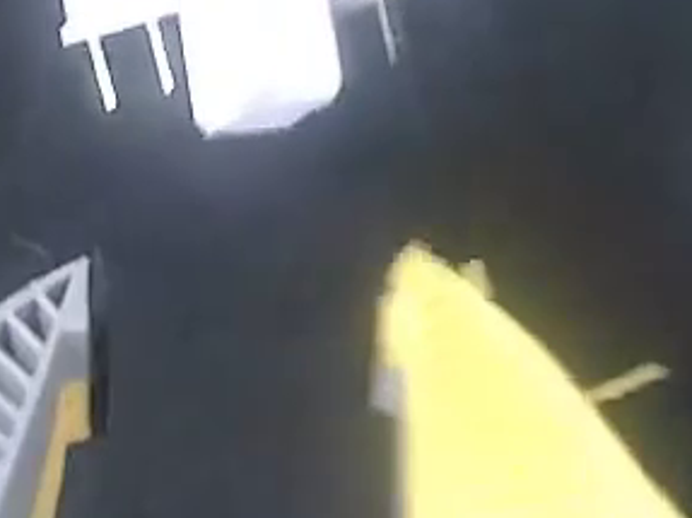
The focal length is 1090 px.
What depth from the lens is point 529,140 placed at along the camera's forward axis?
8.93 inches

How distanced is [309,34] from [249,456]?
0.082 metres

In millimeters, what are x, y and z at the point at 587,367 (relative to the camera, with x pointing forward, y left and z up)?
(224, -46, -20)

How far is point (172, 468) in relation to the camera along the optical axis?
0.710 feet

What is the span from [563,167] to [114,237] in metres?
0.091

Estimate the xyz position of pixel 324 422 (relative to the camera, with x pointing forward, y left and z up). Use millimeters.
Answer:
(220, 4, -32)

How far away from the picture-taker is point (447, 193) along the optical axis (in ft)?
0.737

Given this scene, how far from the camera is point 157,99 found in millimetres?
221

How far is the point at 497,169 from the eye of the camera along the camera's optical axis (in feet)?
0.741

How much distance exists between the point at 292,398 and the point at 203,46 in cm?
7.1

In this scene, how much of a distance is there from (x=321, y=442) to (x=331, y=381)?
12 millimetres

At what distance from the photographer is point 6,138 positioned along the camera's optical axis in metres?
0.219

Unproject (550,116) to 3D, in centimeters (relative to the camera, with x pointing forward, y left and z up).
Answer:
(22.7, -4.1, 2.9)

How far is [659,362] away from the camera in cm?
22.5

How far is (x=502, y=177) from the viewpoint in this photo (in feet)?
0.741

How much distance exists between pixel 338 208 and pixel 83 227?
5.2 centimetres

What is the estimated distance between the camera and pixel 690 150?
22.9 centimetres

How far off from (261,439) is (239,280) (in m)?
0.031
